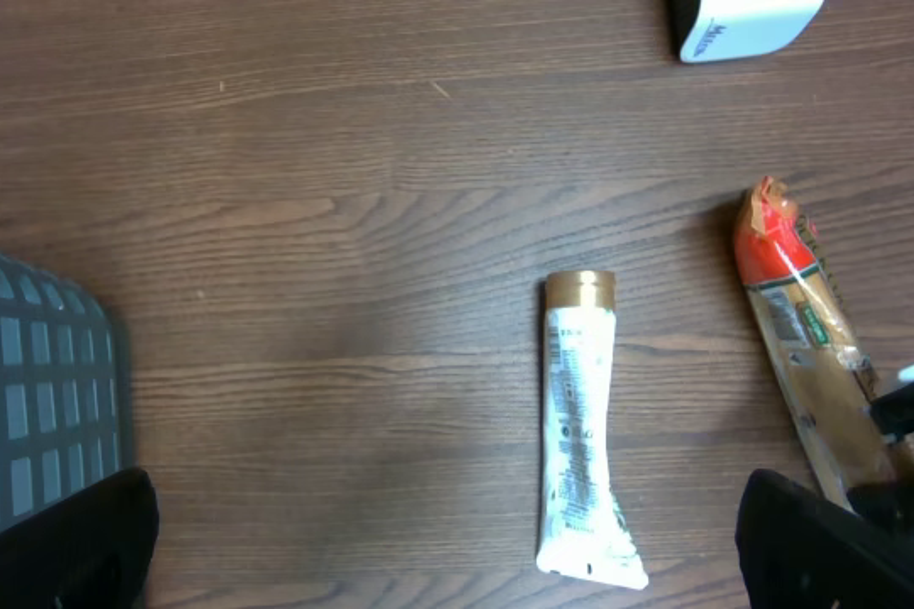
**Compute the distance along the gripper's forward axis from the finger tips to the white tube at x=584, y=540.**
Looks like 187 millimeters.

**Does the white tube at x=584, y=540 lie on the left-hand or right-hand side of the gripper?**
Looks like right.

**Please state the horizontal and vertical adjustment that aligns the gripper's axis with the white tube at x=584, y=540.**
Move 97 millimeters right and 227 millimeters down.

